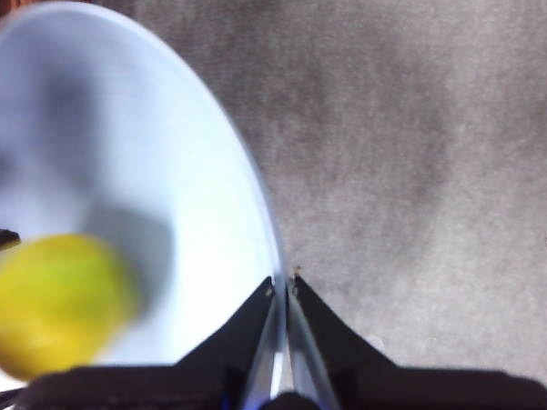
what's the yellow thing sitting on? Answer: a white plate
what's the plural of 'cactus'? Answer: The plural of 'cactus' is 'cacti', though 'cactuses' is also accepted.
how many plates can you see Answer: just one
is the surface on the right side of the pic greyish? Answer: Yes, the surface on the right is greyish.
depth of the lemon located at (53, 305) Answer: Approx. 16.6 cm.
